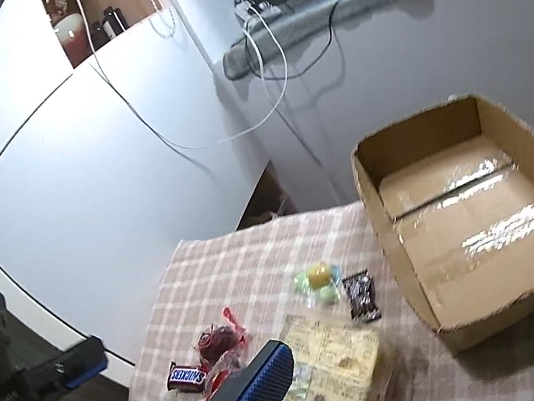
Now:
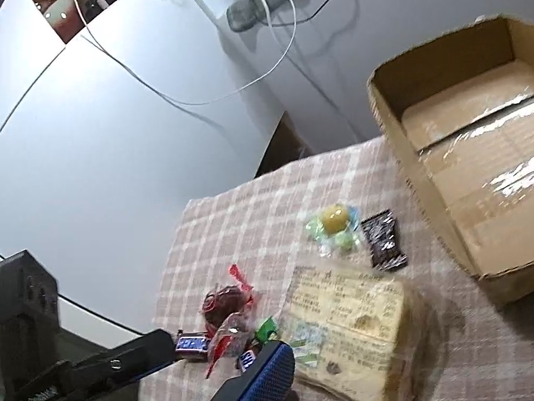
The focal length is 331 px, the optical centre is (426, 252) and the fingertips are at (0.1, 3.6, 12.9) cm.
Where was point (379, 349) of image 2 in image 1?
[358, 384]
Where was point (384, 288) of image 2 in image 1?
[363, 337]
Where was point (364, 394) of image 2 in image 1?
out of view
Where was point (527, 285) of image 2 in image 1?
[477, 336]
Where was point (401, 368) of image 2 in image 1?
[376, 400]
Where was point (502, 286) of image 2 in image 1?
[456, 337]
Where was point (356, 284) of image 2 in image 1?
[341, 332]
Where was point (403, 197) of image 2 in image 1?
[379, 259]
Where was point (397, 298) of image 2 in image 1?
[373, 344]
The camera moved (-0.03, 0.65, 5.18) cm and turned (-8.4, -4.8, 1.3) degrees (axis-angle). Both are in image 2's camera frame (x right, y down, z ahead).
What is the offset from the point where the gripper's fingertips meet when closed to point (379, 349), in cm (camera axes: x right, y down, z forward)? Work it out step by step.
Match in image 1: (358, 384)
Lens distortion: too large to triangulate
Depth by eye ≈ 18.3 cm
Right of the camera ≈ -2.7 cm
Down from the camera ≈ 5.6 cm
From the fingertips = (right, down, depth) - fingertips = (-2.7, 5.6, 18.3) - (0.1, 3.6, 12.9) = (-2.8, 2.0, 5.4) cm
Would the fingertips close on that exact spot? no
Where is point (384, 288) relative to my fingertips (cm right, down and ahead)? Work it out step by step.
Match in image 1: (363, 337)
Lens distortion: too large to triangulate
Depth by eye ≈ 19.8 cm
Right of the camera = (x - centre x) * depth / focal length = (384 - 426) * 19.8 / 331 = -2.5 cm
Down from the camera = (y - centre y) * depth / focal length = (288 - 252) * 19.8 / 331 = 2.2 cm
From the fingertips = (right, down, depth) - fingertips = (-2.5, 2.2, 19.8) - (0.1, 3.6, 12.9) = (-2.6, -1.4, 6.9) cm
Would the fingertips close on that exact spot? no
